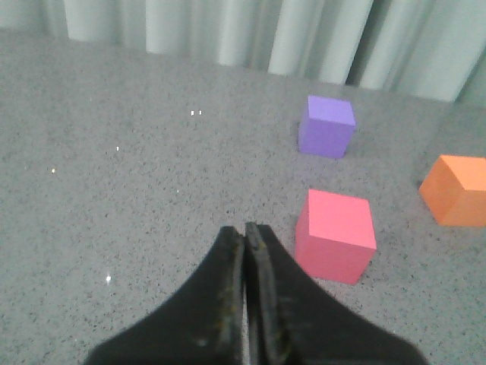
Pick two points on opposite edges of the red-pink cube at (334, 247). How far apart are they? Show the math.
Physical size ≈ 8.1 cm
Opposite edges: (328, 279), (344, 196)
Size in pixels = √((344 - 328)² + (279 - 196)²) = 85 px
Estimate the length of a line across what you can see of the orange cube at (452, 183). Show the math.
Physical size ≈ 8.1 cm
Opposite edges: (452, 156), (452, 225)
Size in pixels = 225 - 156 = 69 px
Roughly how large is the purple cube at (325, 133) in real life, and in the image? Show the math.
Physical size ≈ 7.8 cm
Opposite edges: (322, 155), (332, 99)
Size in pixels = √((332 - 322)² + (155 - 99)²) = 57 px
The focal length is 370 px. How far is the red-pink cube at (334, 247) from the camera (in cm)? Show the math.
Distance from the camera = focal length × physical size / size in pixels = 370 × 8.1 / 85 = 35.3 cm
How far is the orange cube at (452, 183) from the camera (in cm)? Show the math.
Distance from the camera = focal length × physical size / size in pixels = 370 × 8.1 / 69 = 43.4 cm
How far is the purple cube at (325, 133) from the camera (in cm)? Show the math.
Distance from the camera = focal length × physical size / size in pixels = 370 × 7.8 / 57 = 50.6 cm
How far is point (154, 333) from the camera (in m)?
0.062
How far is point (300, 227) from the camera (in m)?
0.376
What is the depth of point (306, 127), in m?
0.488
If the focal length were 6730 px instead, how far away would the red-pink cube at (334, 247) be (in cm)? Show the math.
Distance from the camera = focal length × physical size / size in pixels = 6730 × 8.1 / 85 = 641.3 cm
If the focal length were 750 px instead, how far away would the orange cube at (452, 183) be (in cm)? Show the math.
Distance from the camera = focal length × physical size / size in pixels = 750 × 8.1 / 69 = 88.0 cm
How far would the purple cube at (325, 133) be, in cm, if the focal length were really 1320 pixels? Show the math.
Distance from the camera = focal length × physical size / size in pixels = 1320 × 7.8 / 57 = 180.6 cm
